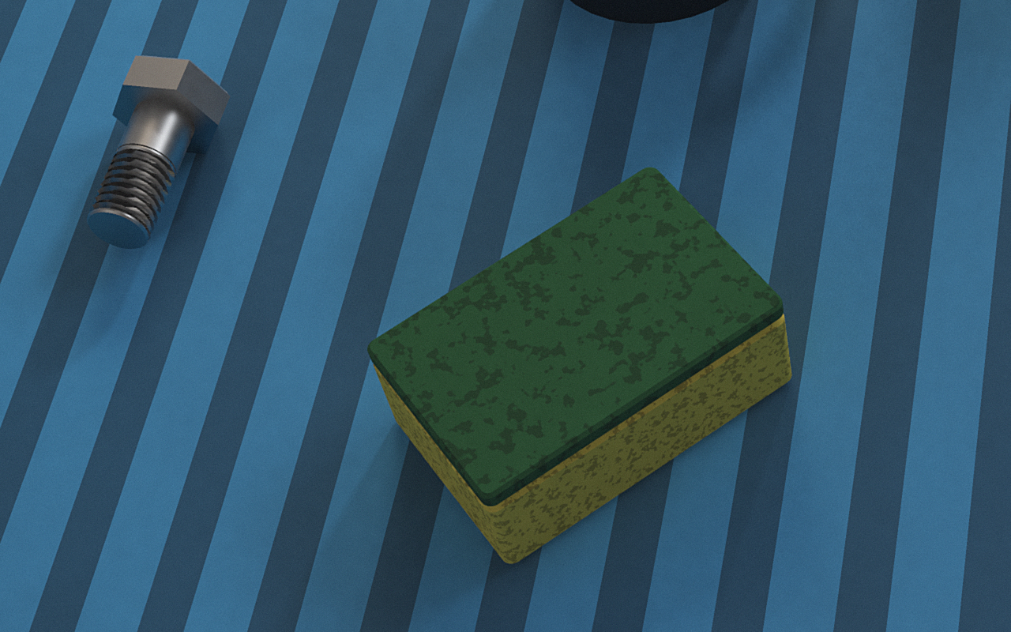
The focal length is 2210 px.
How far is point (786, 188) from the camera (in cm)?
64.5
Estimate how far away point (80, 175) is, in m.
0.696
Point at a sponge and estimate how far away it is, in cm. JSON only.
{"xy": [583, 362], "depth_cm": 57.7}
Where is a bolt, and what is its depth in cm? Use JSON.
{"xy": [153, 144], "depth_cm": 66.6}
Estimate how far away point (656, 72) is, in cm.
67.9
